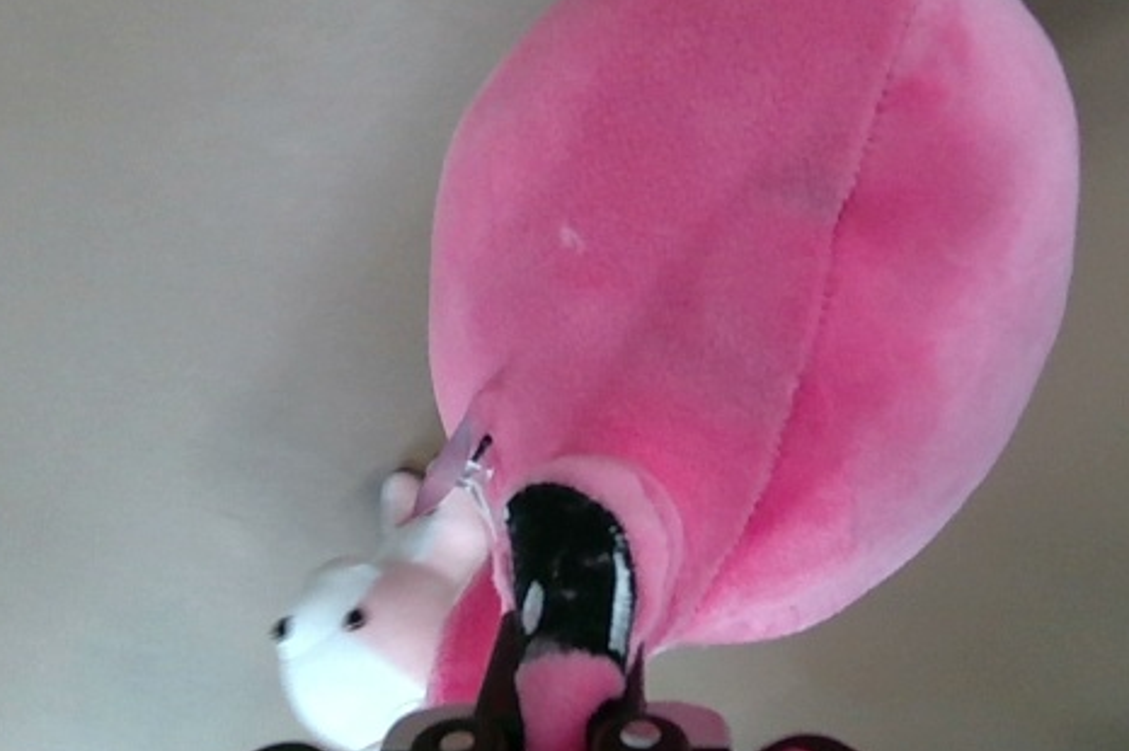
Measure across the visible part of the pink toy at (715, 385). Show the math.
Real size ~ 12.4 cm
Edges: (460, 128), (897, 568)
Apparent size = sqrt((897 - 460)**2 + (568 - 128)**2) = 620 px
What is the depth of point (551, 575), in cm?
13.2
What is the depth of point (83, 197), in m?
0.491
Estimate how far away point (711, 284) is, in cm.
16.4
